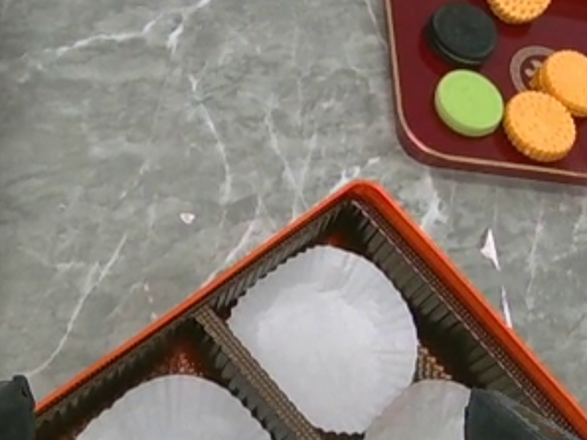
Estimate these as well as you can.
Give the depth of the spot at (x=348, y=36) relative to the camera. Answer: ~50.5 cm
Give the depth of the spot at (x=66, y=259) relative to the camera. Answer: ~38.3 cm
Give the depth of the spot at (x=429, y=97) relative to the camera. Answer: ~49.5 cm
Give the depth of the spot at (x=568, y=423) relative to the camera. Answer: ~36.0 cm
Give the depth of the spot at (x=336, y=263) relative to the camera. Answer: ~40.0 cm
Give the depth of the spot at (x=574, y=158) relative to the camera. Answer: ~50.3 cm
